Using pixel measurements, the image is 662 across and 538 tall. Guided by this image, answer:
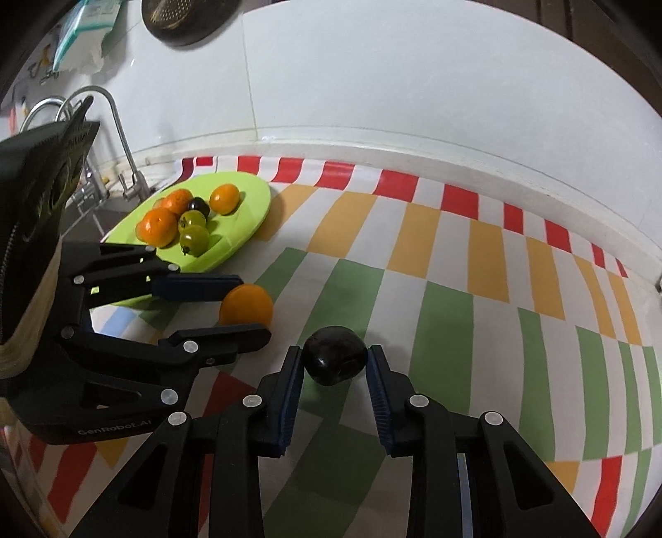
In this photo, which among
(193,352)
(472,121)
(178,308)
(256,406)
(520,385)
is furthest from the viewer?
(472,121)

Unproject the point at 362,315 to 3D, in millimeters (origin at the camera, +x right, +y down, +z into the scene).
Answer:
(18, 20, 162)

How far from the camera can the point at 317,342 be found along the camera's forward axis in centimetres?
11.3

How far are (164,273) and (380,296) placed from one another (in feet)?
0.460

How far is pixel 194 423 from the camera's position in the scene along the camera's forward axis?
0.065 m

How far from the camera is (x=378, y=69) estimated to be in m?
0.196

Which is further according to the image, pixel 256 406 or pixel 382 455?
pixel 382 455

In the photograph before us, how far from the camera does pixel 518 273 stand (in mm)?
181

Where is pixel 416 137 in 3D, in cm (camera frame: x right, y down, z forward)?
(9.2, -16.6, 24.4)

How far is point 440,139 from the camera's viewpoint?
234 millimetres

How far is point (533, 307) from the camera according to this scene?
15.7cm

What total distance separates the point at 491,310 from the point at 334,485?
0.497 feet

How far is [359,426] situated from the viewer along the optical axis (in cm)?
11.6

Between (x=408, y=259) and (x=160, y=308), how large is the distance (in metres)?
0.202

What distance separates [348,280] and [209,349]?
0.352 feet

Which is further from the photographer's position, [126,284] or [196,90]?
[196,90]

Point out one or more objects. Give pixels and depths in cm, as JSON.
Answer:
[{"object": "dark plum", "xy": [334, 360], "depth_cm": 10.8}]

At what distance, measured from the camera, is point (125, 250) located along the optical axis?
0.122 metres
